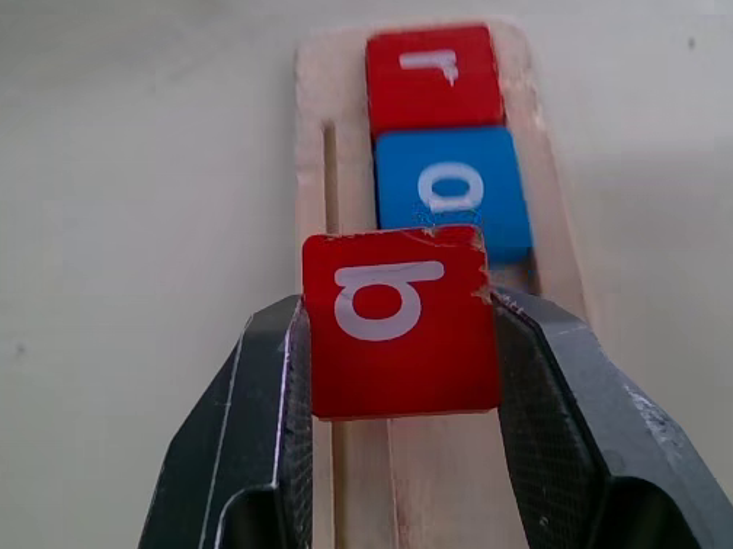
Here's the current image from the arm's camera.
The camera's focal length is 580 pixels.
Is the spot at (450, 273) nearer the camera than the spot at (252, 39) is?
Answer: Yes
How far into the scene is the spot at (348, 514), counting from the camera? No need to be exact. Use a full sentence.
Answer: The distance from the camera to the spot at (348, 514) is 106 millimeters.
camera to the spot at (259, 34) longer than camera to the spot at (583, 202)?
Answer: Yes
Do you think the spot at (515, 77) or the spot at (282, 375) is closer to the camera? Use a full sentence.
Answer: Of the spot at (515, 77) and the spot at (282, 375), the shallower in depth is the spot at (282, 375).
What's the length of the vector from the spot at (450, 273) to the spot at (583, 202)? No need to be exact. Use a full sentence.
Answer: Between the spot at (450, 273) and the spot at (583, 202), the distance is 54 millimeters.
